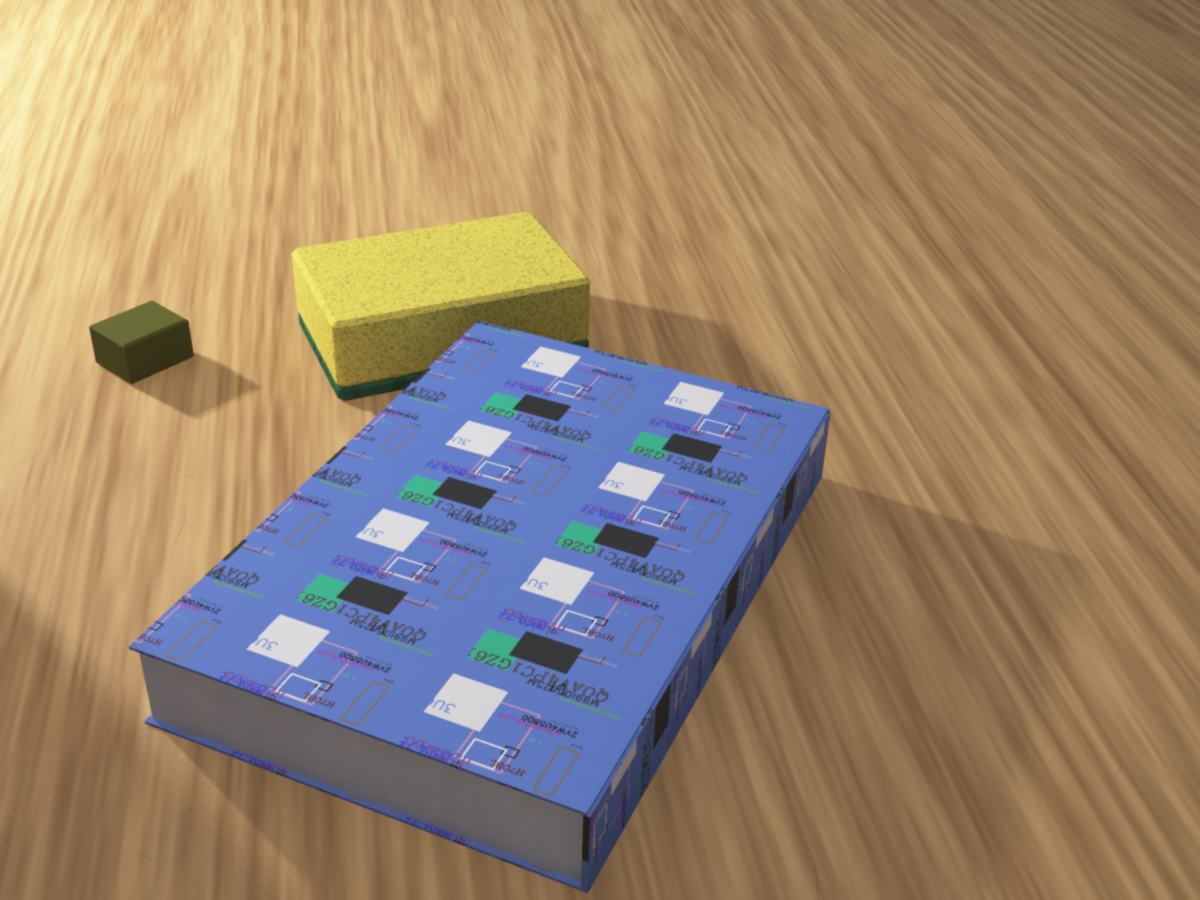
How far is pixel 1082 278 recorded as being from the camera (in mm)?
690

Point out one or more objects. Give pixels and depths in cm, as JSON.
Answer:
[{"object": "book", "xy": [496, 596], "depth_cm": 44.0}]

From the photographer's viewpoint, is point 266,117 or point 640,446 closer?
point 640,446

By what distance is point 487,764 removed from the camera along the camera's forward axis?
0.38 meters

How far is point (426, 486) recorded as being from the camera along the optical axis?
19.14 inches

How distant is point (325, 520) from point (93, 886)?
13.3cm

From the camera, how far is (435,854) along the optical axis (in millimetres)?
398

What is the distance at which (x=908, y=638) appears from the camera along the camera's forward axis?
476 mm

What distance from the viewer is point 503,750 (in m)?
0.39

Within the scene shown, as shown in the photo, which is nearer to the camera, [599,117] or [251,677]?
[251,677]

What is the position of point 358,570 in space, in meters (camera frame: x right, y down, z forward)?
(-0.075, 0.037, 0.449)

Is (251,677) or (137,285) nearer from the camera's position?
(251,677)

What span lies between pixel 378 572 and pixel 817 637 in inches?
5.66

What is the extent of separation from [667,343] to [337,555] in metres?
0.22

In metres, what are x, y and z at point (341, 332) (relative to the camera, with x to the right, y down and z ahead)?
(-0.101, -0.046, 0.567)

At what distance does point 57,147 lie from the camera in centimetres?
78.8

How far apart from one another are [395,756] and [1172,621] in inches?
10.41

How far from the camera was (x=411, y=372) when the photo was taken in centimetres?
59.0
